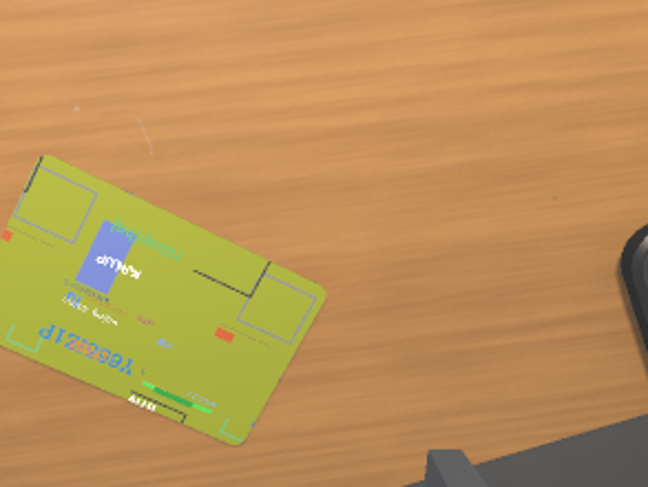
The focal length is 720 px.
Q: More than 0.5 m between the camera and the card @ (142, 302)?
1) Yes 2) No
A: 2)
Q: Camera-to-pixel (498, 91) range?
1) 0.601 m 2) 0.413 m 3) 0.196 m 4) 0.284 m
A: 3)
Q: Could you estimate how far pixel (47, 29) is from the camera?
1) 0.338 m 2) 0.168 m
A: 2)
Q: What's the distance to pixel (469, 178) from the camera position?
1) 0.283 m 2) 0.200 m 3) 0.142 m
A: 2)
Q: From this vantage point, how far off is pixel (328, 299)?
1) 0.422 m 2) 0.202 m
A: 2)
